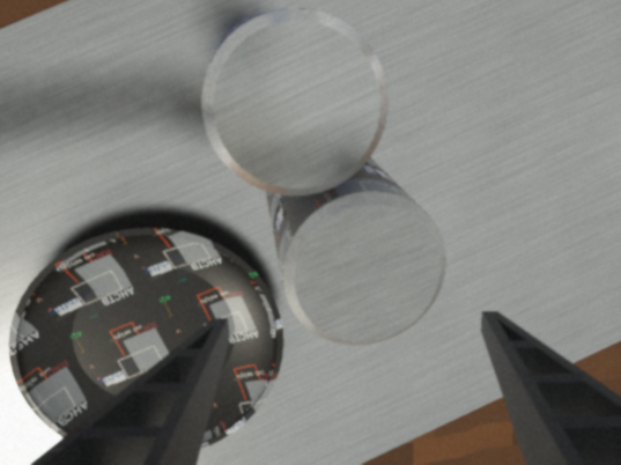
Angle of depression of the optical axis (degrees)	67
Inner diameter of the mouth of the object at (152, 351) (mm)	144
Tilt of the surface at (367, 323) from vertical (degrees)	90
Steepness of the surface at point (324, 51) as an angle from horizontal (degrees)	0
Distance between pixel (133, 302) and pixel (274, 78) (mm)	200
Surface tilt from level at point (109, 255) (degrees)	28
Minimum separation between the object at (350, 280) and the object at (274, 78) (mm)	5
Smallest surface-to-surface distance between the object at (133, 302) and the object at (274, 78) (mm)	63
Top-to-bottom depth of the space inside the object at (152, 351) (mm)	16
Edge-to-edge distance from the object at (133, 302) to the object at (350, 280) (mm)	26
